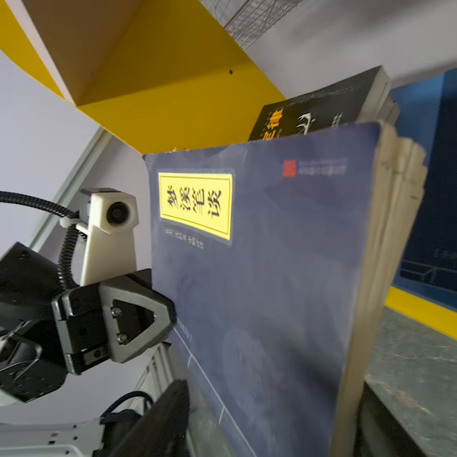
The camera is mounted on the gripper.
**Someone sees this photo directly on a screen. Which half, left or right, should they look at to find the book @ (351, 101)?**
right

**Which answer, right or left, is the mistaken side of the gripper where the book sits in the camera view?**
left

